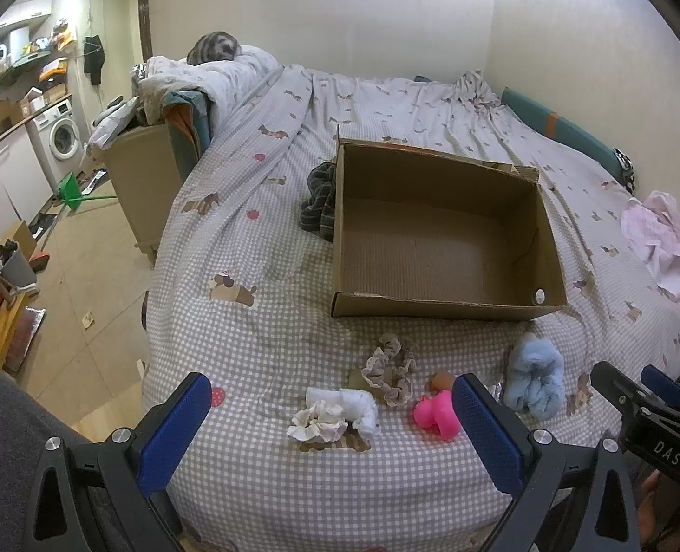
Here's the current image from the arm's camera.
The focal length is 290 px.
Q: What's the depth of the beige scrunchie in this frame? Don't use digits. Write "not visible" for anything that's not in the picture.
A: Twenty-seven centimetres
Q: Determine the distance from the spot at pixel (338, 215) to the spot at pixel (100, 291). Don't use digits.
A: One hundred twenty-one centimetres
Q: How far off is the spot at pixel (426, 55) from whoever took this picture? Don't use digits.
A: One hundred thirty-three centimetres
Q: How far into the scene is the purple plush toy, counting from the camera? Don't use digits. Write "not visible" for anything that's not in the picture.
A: not visible
Q: Is the empty cardboard box seen at (447, 302) nearer the camera than the spot at pixel (286, 531), or is it the reverse? Write "not visible" for anything that's not in the picture.
A: The spot at pixel (286, 531)
Q: How far does the spot at pixel (389, 440) sit from the fluffy light-blue cloth seen at (533, 383)? Don't use digits. Write "not visible" for anything that's not in the picture.
A: Seventeen centimetres
Q: Depth of the dark striped cloth seen at (320, 202) from the viewer? Don't use digits. Write "not visible" for anything that's not in the picture.
A: Forty-two centimetres
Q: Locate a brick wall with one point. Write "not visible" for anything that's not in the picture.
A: not visible
